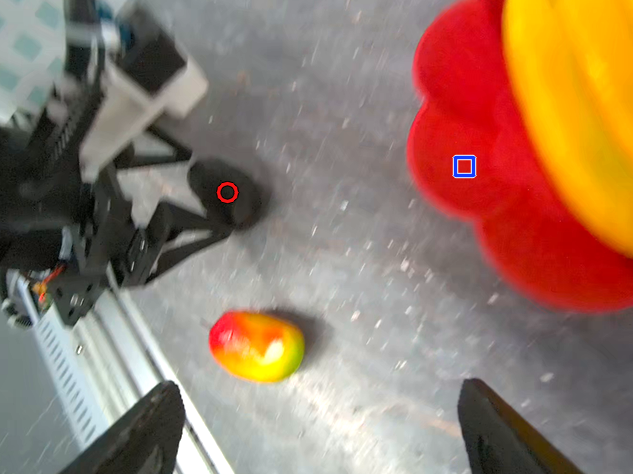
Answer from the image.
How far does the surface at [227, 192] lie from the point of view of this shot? Maybe 0.279 m.
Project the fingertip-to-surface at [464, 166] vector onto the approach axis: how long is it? Looks like 0.168 m.
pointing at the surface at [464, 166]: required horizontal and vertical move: Move 0.109 m to the right and 0.015 m up.
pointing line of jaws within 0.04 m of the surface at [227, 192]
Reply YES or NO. NO
